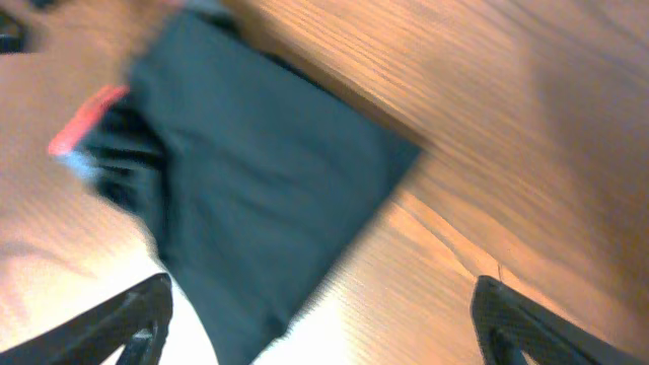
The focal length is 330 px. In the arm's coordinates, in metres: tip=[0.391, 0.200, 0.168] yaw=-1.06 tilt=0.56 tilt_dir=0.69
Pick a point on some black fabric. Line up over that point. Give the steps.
Black fabric: at (254, 170)
Spot straight below the gripper: (343, 254)
Error right in the picture ≈ -0.066 m
Error up in the picture ≈ 0.060 m
Picture right, in the arm's axes = (cos(yaw), sin(yaw)) = (cos(-1.06), sin(-1.06)) = (0.489, -0.872)
Picture up, in the arm's axes = (-sin(yaw), cos(yaw)) = (0.872, 0.489)
Move = error right × picture right + error up × picture up = -0.066 × (0.489, -0.872) + 0.060 × (0.872, 0.489) = (0.020, 0.087) m
Target = tip + move = (0.391, 0.200) + (0.020, 0.087) = (0.411, 0.287) m
Length of the move = √(0.020² + 0.087²) = 0.089 m
Lined up before the move (within 0.02 m)? 0.089 ≥ 0.02, so no
